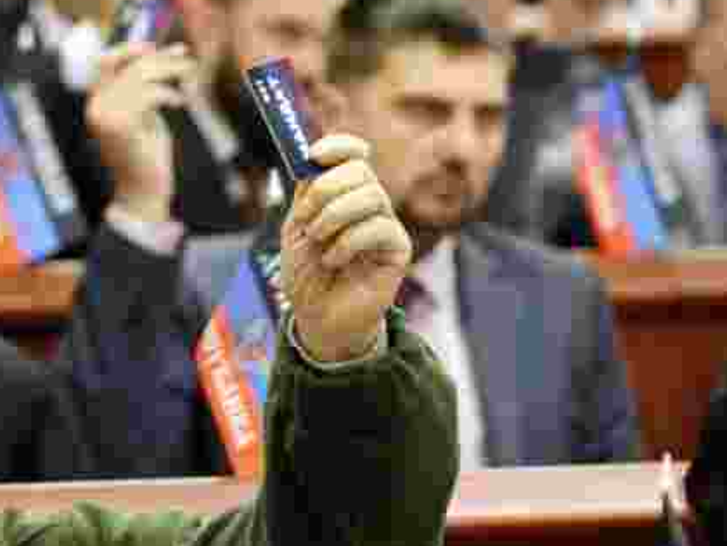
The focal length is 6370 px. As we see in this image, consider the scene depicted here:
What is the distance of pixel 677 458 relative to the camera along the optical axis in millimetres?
9590

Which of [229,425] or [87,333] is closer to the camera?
[229,425]

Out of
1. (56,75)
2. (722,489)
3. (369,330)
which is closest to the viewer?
(369,330)

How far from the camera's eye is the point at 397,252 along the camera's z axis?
5.02m

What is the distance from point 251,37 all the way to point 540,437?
2881 mm

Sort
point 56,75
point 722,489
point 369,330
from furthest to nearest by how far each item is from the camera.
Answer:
point 56,75 → point 722,489 → point 369,330

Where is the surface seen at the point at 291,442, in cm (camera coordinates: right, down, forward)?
(-6, 14, 516)

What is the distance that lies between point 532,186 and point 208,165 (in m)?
0.71

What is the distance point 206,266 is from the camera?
8.72 meters

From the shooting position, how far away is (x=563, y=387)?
879 cm

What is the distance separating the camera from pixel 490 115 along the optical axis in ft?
30.1

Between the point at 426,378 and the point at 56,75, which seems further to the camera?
the point at 56,75

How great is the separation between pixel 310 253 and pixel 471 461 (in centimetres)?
359

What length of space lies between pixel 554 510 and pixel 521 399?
6.08 ft

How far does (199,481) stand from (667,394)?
9.75 feet

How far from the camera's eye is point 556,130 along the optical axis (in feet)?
39.4

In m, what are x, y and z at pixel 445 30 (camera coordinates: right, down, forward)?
(0.12, -0.35, 9.25)

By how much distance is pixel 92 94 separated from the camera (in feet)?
29.9

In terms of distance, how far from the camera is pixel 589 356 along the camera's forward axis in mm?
8852

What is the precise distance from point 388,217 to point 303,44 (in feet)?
20.8

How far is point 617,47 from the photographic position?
41.7 feet

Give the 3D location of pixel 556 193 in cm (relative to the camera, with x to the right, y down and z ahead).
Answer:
(34, -14, 1129)
